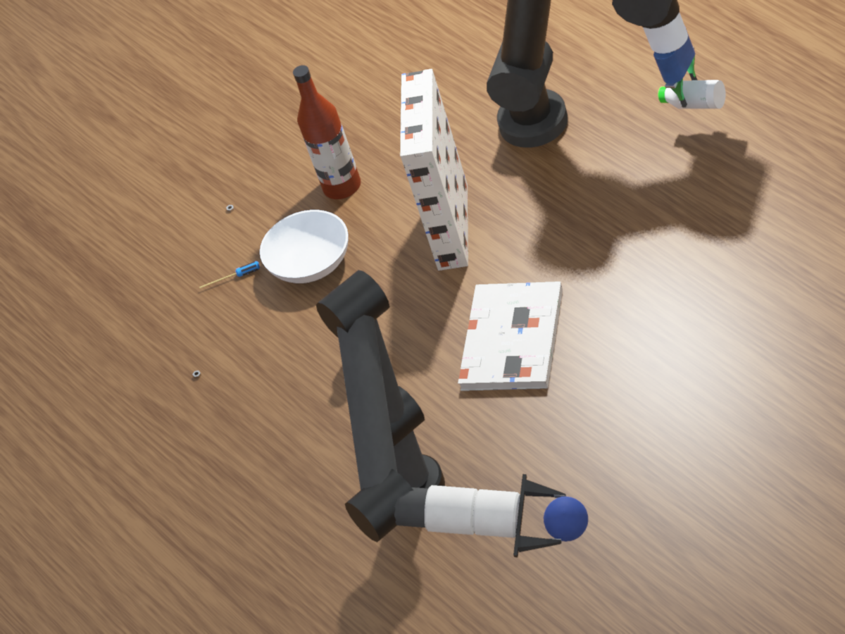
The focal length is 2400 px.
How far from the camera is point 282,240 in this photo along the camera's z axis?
14.750ft

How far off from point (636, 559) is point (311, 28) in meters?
1.547

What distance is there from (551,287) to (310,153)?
0.556 m

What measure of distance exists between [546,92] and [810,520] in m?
1.079

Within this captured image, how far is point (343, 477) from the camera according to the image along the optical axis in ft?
13.506

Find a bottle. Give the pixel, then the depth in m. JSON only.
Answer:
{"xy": [325, 139], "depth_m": 4.453}

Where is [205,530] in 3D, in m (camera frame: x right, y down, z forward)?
(-0.371, 0.364, 4.109)

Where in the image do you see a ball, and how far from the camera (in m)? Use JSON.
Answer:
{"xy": [565, 518], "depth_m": 3.536}

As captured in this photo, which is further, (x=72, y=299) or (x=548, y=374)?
(x=72, y=299)

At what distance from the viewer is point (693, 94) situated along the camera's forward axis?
4368 mm

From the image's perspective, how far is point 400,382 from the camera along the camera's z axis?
4.228m

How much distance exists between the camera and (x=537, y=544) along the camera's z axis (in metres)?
3.551

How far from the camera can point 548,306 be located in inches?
166.88

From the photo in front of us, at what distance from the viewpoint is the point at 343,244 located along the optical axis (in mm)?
4449

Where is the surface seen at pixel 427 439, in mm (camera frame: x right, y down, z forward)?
(9, 211, 4129)

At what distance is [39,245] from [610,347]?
1199mm

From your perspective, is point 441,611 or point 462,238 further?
point 462,238

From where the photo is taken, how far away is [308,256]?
14.698 feet
